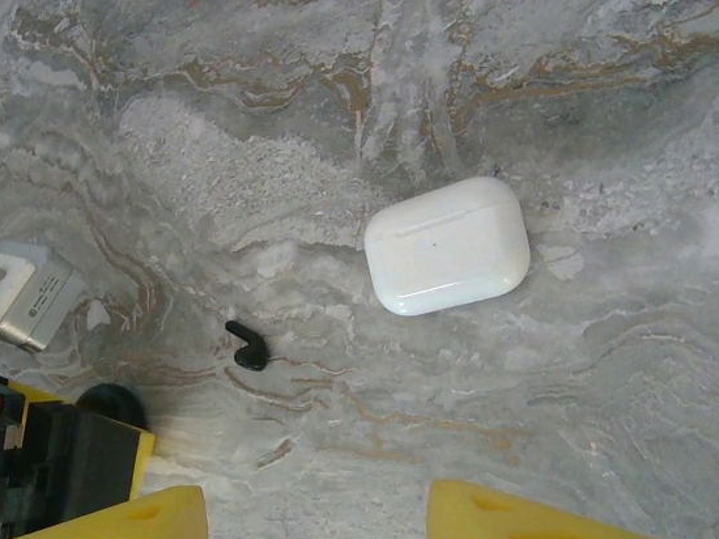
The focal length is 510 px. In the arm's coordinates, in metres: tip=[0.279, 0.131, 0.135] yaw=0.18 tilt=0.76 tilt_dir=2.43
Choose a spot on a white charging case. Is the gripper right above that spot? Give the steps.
White charging case: at (449, 245)
Spot straight below the gripper: (477, 434)
Error right in the picture: about -0.001 m
Error up in the picture: about 0.069 m
Picture right, in the arm's axes = (cos(yaw), sin(yaw)) = (cos(0.18), sin(0.18)) = (0.984, 0.179)
Picture up, in the arm's axes = (-sin(yaw), cos(yaw)) = (-0.179, 0.984)
Move = error right * picture right + error up * picture up = -0.001 * (0.984, 0.179) + 0.069 * (-0.179, 0.984) = (-0.013, 0.068) m
New position = tip + move = (0.279, 0.131) + (-0.013, 0.068) = (0.266, 0.199) m
Distance to move = sqrt((-0.013)^2 + 0.068^2) = 0.069 m
Lined up (within 0.02 m)? 0.069 >= 0.02, so no
